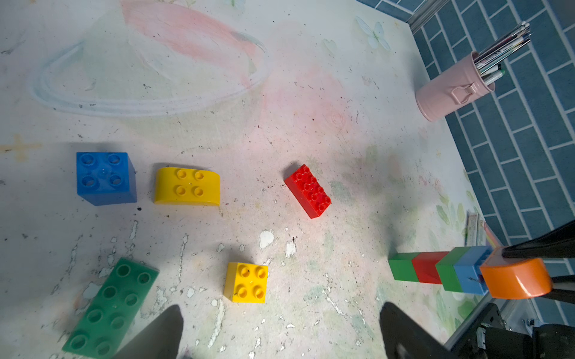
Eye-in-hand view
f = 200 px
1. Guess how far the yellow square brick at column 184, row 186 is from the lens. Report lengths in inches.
Approximately 7.9 inches.
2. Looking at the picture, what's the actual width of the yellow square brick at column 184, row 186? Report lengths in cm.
I'd say 3.4 centimeters.
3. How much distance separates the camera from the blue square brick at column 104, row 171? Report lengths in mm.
Its depth is about 159 millimeters.
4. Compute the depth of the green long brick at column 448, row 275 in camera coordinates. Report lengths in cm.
I'd say 25.2 centimeters.
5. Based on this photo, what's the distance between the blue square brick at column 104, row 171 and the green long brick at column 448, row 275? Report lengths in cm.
I get 37.8 centimeters.
